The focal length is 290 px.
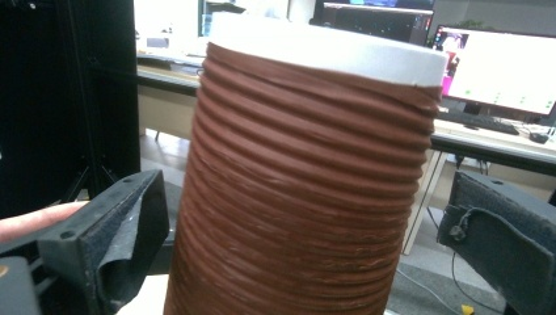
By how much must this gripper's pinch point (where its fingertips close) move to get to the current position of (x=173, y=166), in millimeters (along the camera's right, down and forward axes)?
(-810, 45, 2088)

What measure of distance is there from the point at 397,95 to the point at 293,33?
23 mm

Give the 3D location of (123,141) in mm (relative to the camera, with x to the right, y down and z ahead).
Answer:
(-717, -85, 1325)

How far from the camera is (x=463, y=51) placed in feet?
4.84

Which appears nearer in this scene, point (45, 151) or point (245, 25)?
point (245, 25)

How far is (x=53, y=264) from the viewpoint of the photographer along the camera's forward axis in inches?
2.23

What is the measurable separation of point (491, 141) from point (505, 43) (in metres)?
0.56

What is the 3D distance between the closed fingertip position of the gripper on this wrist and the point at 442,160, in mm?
1459

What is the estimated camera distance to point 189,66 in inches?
62.72

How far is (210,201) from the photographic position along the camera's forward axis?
6.4 centimetres

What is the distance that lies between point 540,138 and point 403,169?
1.65 meters

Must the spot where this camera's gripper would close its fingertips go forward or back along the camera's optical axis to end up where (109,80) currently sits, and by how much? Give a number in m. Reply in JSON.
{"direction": "forward", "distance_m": 1.103}

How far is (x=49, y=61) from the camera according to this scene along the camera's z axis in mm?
1109

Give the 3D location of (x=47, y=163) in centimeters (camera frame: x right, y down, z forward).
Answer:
(-99.4, 1.8, 122.2)

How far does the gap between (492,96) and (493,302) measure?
3.374 ft

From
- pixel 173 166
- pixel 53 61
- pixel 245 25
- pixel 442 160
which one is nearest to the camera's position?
pixel 245 25

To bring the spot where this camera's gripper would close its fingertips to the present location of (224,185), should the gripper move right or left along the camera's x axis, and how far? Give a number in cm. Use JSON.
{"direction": "left", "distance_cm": 2.0}

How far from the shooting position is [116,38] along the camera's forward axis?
1148 mm

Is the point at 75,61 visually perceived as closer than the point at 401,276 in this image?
Yes

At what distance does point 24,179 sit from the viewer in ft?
3.80

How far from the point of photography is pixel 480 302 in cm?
135.4

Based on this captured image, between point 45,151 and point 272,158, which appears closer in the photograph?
point 272,158

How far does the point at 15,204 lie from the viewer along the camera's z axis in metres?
1.15

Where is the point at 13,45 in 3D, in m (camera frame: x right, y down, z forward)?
(-0.943, -0.408, 1.014)

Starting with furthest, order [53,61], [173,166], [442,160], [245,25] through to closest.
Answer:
[173,166] > [442,160] > [53,61] > [245,25]

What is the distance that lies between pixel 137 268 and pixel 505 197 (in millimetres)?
92
